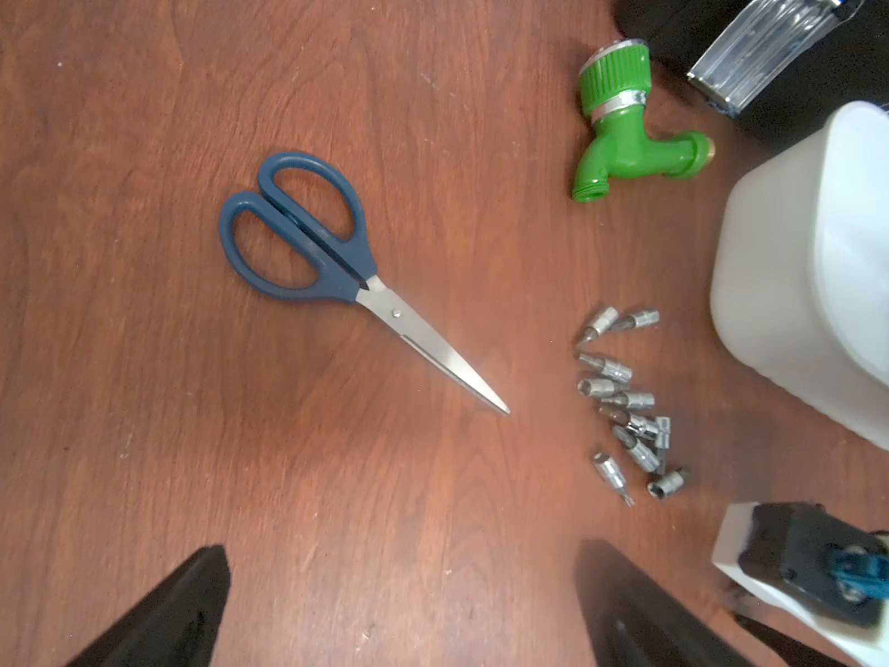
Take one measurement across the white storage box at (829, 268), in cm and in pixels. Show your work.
Actual span ≈ 18.6 cm
Opposite edges: (829, 119), (829, 416)
Span in the image = 416 - 119 = 297 px
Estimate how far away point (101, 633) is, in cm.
14.3
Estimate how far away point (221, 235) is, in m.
0.163
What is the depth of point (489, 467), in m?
0.198
